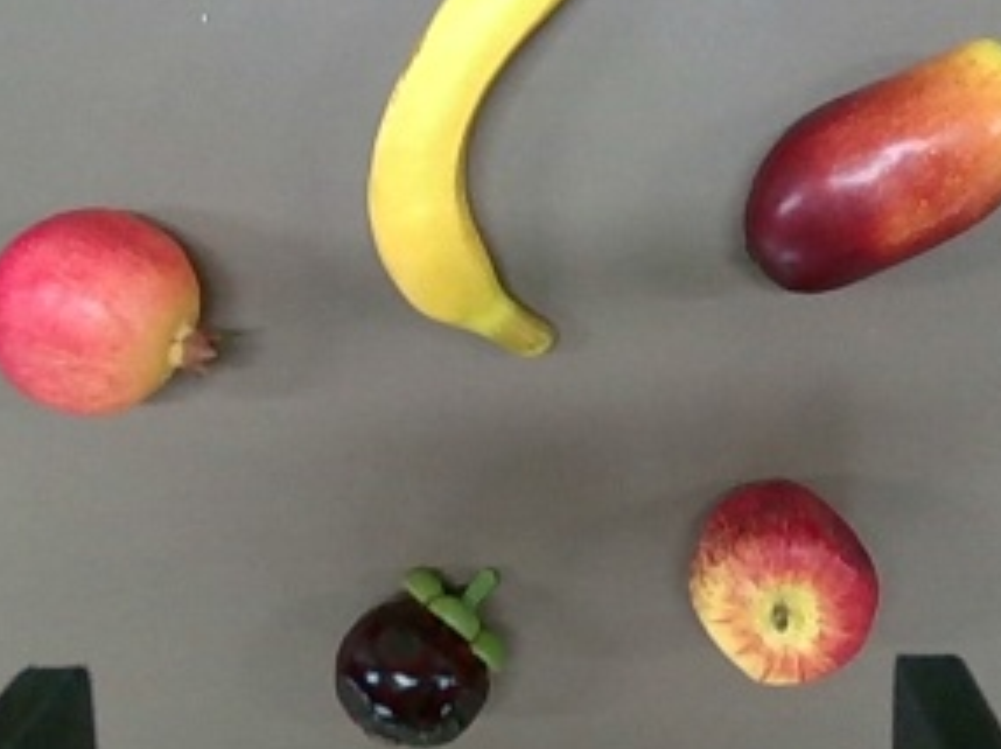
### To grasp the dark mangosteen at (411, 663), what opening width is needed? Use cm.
6 centimetres

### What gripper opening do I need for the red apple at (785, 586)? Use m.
0.07 metres

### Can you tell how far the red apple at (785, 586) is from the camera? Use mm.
498 millimetres

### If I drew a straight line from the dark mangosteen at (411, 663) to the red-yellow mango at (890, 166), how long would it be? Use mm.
262 millimetres

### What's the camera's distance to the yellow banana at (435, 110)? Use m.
0.51 metres

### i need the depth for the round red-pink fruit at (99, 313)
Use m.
0.49 metres

